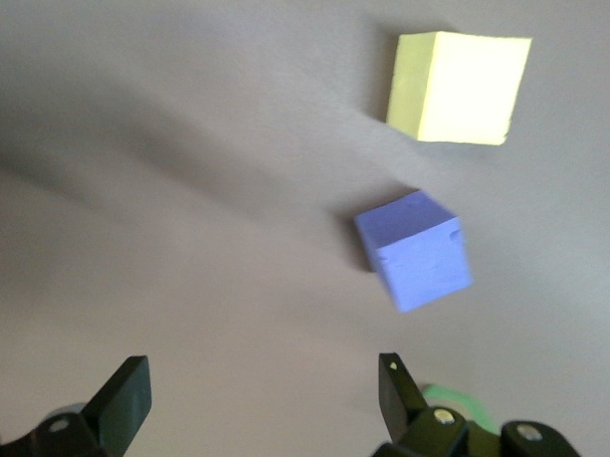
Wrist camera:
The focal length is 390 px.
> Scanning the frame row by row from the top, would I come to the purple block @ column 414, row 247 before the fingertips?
yes
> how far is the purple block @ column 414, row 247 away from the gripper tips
15 centimetres
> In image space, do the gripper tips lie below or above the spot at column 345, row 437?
above
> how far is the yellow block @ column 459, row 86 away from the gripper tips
19 centimetres
